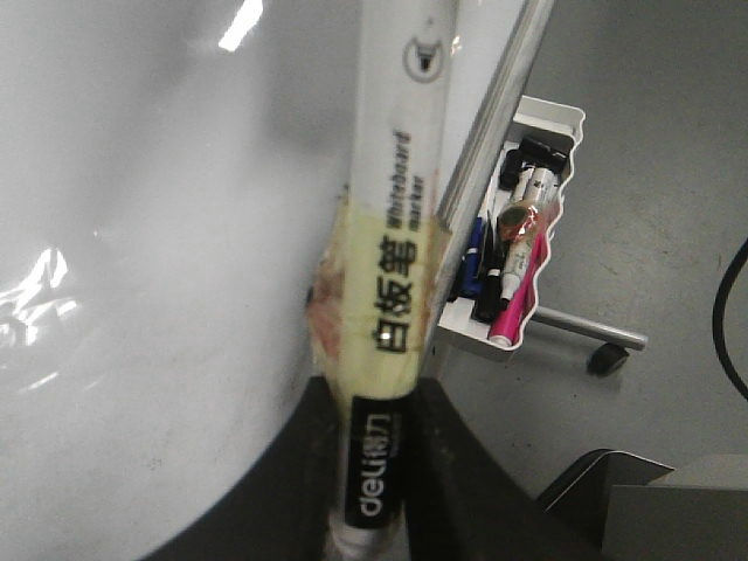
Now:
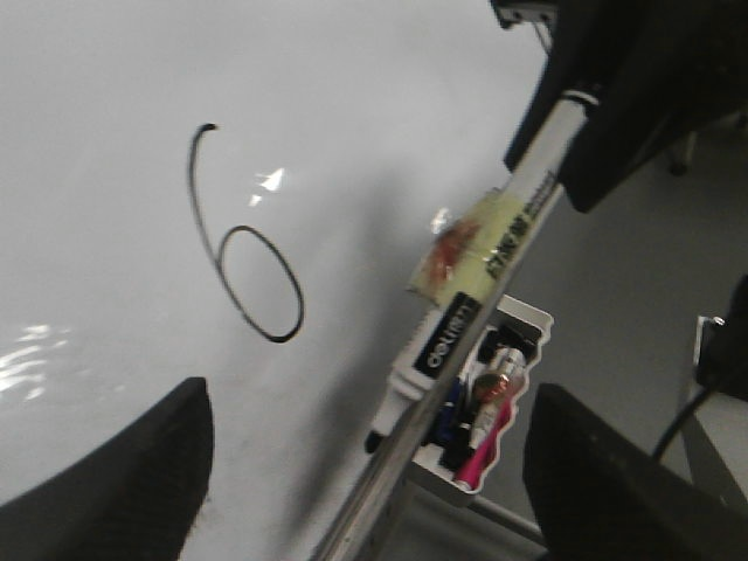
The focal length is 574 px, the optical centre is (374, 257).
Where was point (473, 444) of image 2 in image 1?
[507, 294]
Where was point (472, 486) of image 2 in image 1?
[512, 340]
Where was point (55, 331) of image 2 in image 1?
out of view
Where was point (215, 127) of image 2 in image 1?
out of view
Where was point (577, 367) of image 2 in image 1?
[618, 152]
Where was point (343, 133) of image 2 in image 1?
out of view
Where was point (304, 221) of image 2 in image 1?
[172, 92]
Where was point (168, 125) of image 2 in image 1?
out of view
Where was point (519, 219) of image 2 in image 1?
moved
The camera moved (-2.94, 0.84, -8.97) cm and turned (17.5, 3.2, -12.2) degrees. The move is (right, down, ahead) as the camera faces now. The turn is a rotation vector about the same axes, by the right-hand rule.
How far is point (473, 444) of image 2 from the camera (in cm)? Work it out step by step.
Match in image 1: (507, 294)
Lens distortion: small
Without the rotation = (507, 294) rotated by (-17.5, -3.2, 12.2) degrees = (451, 503)
Shift in y = 503 - 444 = 59 px
Pixels from centre = 503 - 257 = 246 px
Depth = (focal length × move down - pixels from centre × move ahead) / shift = (574 × 0.84 - 246 × (-8.97)) / 59 = (482.16 - (-2206.62)) / 59 = 2688.78 / 59 = 45.6 cm
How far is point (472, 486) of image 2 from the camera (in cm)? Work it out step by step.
Match in image 1: (512, 340)
Lens distortion: small
Without the rotation = (512, 340) rotated by (-17.5, -3.2, 12.2) degrees = (449, 558)
Shift in y = 558 - 486 = 72 px
Pixels from centre = 558 - 257 = 301 px
Depth = (focal length × move down - pixels from centre × move ahead) / shift = (574 × 0.84 - 301 × (-8.97)) / 72 = (482.16 - (-2699.97)) / 72 = 3182.13 / 72 = 44.2 cm
